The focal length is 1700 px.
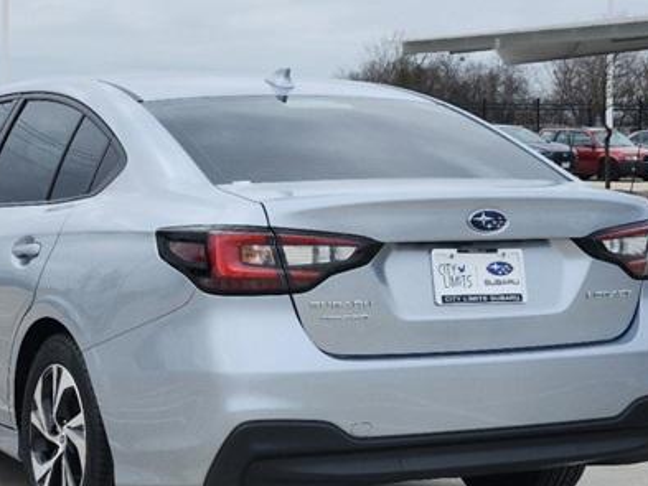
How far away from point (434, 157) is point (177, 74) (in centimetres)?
119

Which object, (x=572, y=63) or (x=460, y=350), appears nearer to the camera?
(x=460, y=350)

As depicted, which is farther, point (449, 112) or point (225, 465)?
point (449, 112)

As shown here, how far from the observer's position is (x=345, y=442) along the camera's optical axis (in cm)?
499

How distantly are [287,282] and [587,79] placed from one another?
65402mm

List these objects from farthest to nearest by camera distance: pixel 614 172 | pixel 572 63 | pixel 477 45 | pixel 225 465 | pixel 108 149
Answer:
1. pixel 572 63
2. pixel 614 172
3. pixel 477 45
4. pixel 108 149
5. pixel 225 465

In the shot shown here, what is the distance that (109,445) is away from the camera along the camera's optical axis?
532 cm

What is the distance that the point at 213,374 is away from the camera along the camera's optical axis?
494 centimetres

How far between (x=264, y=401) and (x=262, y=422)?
0.06 m

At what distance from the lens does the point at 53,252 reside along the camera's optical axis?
19.0 feet

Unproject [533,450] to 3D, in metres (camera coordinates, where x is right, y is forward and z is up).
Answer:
(0.65, 5.28, -0.64)

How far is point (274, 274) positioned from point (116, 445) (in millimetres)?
787

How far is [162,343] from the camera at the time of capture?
511cm

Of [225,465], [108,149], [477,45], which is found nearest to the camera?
[225,465]

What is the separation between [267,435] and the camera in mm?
4934

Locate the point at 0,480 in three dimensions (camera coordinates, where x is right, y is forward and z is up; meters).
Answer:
(-1.32, 6.87, -0.97)

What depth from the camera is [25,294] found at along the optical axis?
588 cm

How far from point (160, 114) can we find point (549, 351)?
5.21 feet

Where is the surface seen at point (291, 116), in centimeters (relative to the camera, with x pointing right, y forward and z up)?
(-12, 605, 45)

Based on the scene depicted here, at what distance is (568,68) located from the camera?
71.9 meters

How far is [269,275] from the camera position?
196 inches

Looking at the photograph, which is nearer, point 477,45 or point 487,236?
point 487,236

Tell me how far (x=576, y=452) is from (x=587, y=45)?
28.1 meters
